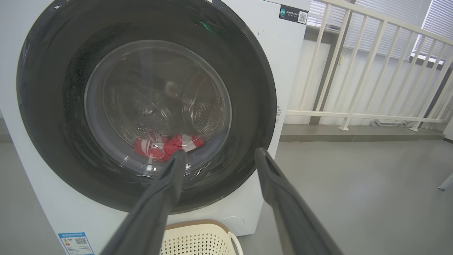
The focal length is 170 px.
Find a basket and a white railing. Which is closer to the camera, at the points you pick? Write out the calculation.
Basket: at (197, 237), depth ≈ 54.9 cm
White railing: at (411, 112), depth ≈ 199.0 cm
Compare the depths: 54.9 < 199.0
Answer: basket
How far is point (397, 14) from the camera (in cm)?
149.0
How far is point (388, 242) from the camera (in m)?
0.684
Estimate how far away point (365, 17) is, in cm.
132.4
